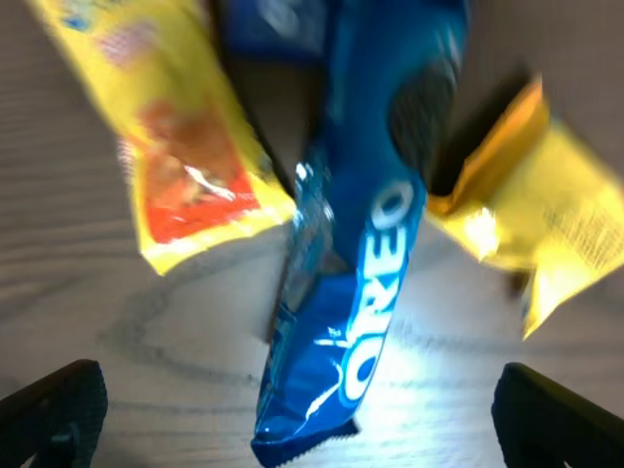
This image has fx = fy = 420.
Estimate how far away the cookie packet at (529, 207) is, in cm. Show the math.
Actual size ≈ 6.5 cm
Opposite edges: (479, 142), (590, 284)
Apparent size = sqrt((590 - 479)^2 + (284 - 142)^2) = 180 px
Distance from the camera = focal length * actual size / apparent size = 420 * 6.5 / 180 = 15.2 cm
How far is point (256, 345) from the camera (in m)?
0.197
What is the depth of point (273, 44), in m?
0.146
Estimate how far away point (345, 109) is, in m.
0.138
